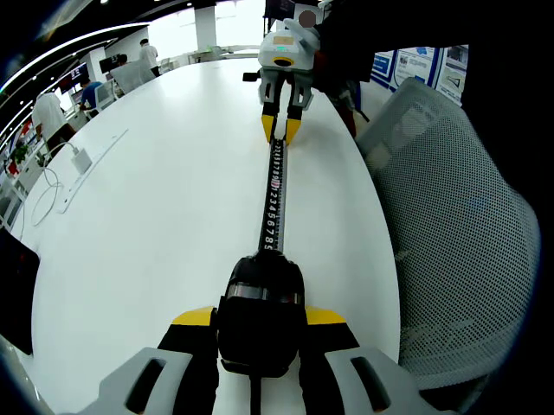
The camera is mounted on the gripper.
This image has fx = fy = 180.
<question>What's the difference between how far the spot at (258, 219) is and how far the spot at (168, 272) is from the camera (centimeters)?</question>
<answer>About 4.2 cm</answer>
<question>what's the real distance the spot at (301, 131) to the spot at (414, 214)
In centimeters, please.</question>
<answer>About 25.5 cm</answer>
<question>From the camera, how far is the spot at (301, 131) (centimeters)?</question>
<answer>About 33.1 cm</answer>
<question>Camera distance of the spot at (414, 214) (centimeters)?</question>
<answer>About 20.1 cm</answer>
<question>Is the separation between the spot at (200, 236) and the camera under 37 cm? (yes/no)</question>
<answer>Yes</answer>
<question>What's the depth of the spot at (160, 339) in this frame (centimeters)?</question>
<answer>About 13.0 cm</answer>
